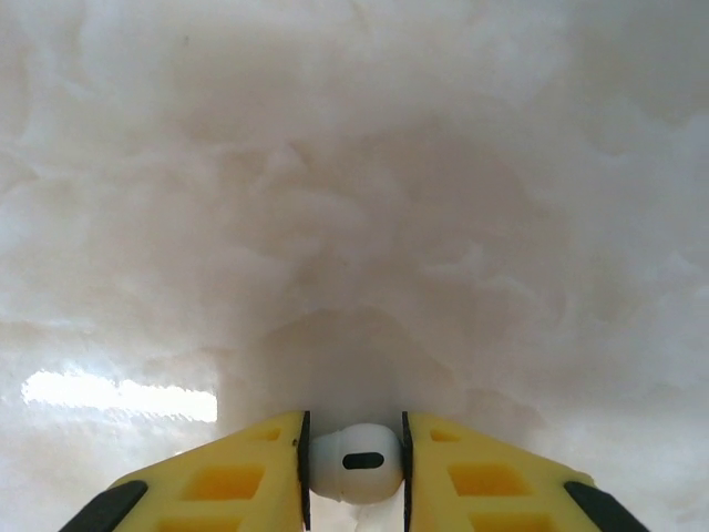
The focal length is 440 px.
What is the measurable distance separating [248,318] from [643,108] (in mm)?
88

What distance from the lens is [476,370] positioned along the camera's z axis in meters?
0.094

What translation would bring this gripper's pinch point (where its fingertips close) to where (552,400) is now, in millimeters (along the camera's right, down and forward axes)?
(44, -6, 4)

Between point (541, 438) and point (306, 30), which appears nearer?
point (306, 30)

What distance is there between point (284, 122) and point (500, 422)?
0.079 m

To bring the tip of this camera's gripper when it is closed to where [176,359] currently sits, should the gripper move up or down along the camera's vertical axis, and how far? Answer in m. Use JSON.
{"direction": "up", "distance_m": 0.017}

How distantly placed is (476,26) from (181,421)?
0.322ft

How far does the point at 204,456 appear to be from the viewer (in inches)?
2.83

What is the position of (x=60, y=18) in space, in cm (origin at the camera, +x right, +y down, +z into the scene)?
(-5.1, -4.4, 7.4)

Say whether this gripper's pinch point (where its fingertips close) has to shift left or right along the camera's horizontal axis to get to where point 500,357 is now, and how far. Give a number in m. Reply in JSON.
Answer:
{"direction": "right", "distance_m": 0.031}

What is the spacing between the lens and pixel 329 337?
0.297 feet

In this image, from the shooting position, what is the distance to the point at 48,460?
0.305 ft

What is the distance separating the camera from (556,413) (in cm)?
9.8

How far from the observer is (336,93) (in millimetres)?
80

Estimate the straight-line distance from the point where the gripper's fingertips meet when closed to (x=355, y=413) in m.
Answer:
0.004

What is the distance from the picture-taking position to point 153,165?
0.081 meters

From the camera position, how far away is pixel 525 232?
0.088 meters

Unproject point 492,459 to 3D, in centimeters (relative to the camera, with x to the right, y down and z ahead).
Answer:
(2.2, 3.1, 7.0)

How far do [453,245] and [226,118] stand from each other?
50 mm

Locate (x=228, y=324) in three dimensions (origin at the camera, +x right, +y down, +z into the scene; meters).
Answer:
(-0.026, 0.011, 0.089)

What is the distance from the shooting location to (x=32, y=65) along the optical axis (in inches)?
2.98

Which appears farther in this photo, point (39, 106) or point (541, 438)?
point (541, 438)
